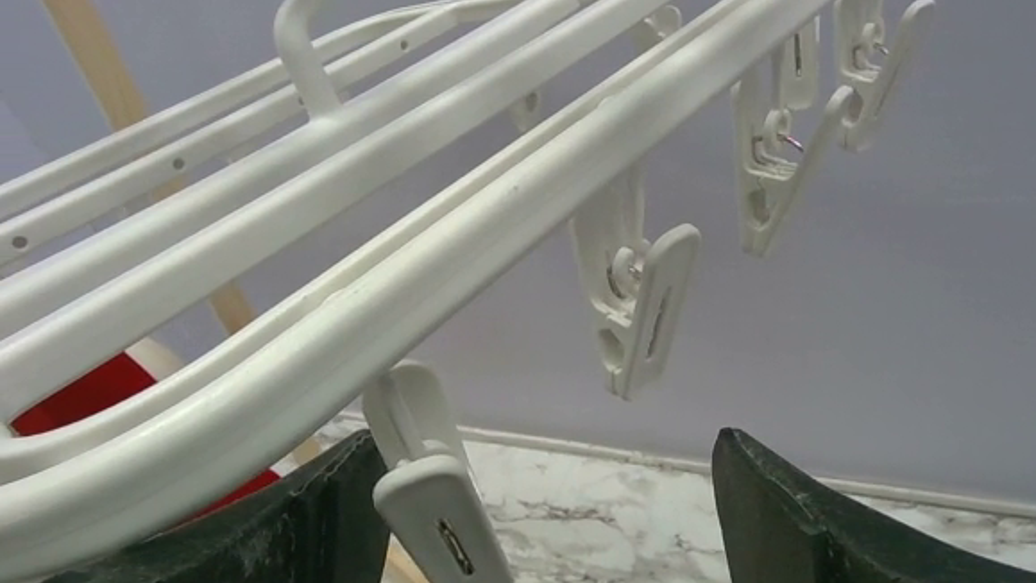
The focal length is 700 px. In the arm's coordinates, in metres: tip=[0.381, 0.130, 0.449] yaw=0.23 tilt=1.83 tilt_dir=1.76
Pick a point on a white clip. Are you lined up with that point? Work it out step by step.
White clip: at (426, 498)
Going straight down, the gripper lands at: (550, 447)
Offset right in the picture ≈ -0.015 m
Offset up in the picture ≈ -0.033 m
Picture right, in the arm's axes = (cos(yaw), sin(yaw)) = (cos(0.23), sin(0.23)) = (0.974, 0.228)
Picture up, in the arm's axes = (-sin(yaw), cos(yaw)) = (-0.228, 0.974)
Move = offset right × picture right + offset up × picture up = -0.015 × (0.974, 0.228) + (-0.033) × (-0.228, 0.974) = (-0.007, -0.036) m
Target = tip + move = (0.381, 0.130) + (-0.007, -0.036) = (0.374, 0.094) m
Distance to move = √((-0.007)² + (-0.036)²) = 0.037 m
Lined up (within 0.02 m)? 0.037 ≥ 0.02, so no
